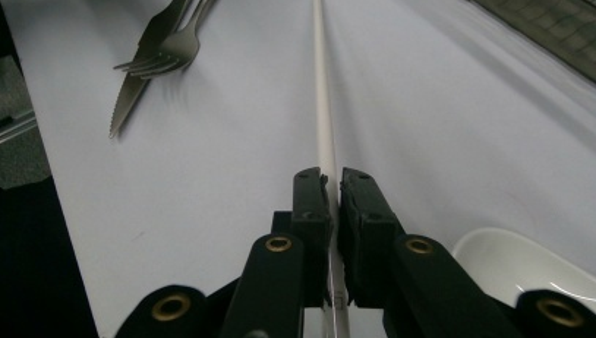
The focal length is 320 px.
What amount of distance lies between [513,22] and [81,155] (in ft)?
0.848

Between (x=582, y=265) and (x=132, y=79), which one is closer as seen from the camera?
(x=582, y=265)

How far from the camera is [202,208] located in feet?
0.524

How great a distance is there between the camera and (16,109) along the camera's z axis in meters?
1.105

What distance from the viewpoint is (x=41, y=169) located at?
0.988m

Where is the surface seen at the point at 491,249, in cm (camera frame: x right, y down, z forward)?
(7.2, 3.0, 11.7)

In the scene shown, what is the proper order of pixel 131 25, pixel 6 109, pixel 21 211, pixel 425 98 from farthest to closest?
pixel 6 109, pixel 21 211, pixel 131 25, pixel 425 98

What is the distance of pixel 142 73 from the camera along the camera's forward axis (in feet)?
0.640

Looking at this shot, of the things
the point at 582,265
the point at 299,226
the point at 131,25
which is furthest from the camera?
the point at 131,25

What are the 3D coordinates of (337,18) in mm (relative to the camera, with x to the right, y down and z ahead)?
(26, -97, 205)

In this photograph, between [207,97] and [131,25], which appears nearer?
[207,97]

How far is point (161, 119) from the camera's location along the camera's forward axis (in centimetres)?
18.6

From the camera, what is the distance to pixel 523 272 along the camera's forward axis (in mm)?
110

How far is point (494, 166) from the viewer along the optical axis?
0.151m

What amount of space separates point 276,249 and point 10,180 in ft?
4.173

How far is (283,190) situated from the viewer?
0.159 meters

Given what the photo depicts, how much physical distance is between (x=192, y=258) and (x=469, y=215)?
129 mm

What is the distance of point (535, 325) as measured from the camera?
0.050 m

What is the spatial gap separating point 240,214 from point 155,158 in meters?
0.061

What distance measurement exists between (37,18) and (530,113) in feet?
1.106

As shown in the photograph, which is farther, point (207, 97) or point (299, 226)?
point (207, 97)

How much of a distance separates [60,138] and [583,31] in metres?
0.285

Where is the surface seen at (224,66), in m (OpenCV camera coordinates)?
(-0.046, -0.064, 0.198)
